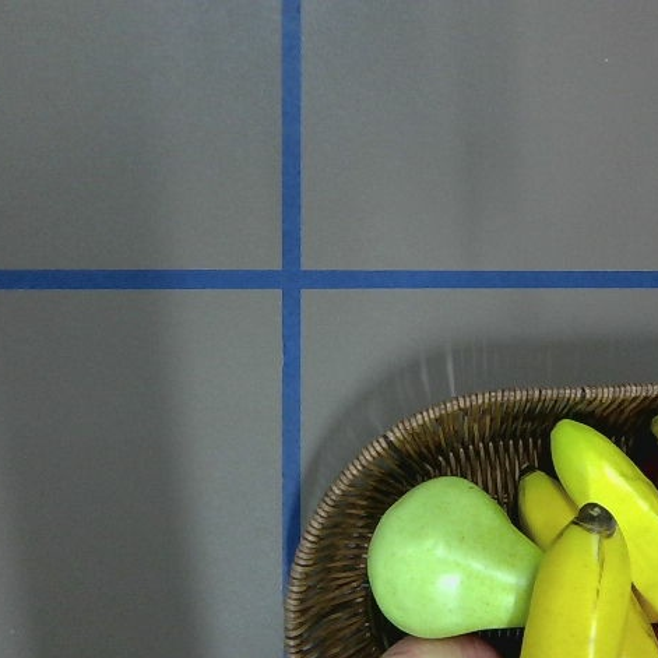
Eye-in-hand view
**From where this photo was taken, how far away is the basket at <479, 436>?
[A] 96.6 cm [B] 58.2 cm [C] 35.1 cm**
C

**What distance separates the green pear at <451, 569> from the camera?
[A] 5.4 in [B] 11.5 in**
B

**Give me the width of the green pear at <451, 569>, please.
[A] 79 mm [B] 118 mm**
A

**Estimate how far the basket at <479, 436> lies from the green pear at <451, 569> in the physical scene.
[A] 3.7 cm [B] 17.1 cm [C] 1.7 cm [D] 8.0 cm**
D

